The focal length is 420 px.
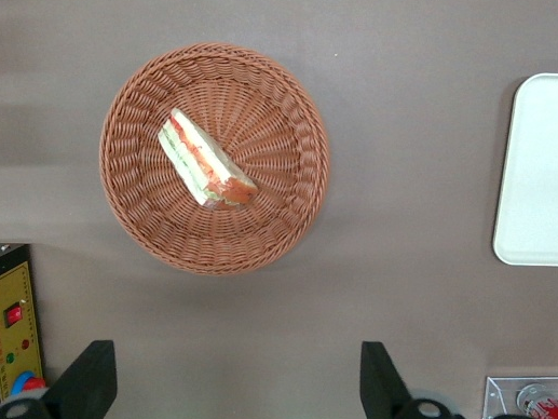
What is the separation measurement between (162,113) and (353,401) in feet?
1.711

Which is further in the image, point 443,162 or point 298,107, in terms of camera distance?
point 443,162

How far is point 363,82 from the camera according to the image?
1.838 feet

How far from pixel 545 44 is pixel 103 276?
690 mm

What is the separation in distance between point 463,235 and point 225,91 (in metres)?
0.392

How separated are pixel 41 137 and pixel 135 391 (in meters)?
0.410

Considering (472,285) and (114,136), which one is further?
(472,285)

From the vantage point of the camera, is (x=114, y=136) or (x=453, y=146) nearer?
(x=114, y=136)

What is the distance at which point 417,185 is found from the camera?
58.9 cm

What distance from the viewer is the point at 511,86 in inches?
22.12

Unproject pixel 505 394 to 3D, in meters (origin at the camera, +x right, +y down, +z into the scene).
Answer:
(0.355, 0.291, 0.655)

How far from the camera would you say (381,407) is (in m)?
0.118

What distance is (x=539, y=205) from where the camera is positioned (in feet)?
1.949

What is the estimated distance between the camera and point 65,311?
62.8cm

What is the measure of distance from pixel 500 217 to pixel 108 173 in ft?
1.767

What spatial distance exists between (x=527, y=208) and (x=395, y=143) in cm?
21.3

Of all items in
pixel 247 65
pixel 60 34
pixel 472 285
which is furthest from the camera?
pixel 472 285

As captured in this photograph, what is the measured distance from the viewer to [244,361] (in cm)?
64.6

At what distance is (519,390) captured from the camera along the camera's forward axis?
653 millimetres

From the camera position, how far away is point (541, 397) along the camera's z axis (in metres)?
0.643

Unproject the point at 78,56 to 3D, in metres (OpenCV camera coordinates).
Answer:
(-0.267, -0.203, 0.552)

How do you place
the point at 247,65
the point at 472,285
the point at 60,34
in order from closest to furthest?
the point at 247,65 < the point at 60,34 < the point at 472,285

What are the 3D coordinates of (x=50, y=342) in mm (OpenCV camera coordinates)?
(-355, 207, 638)
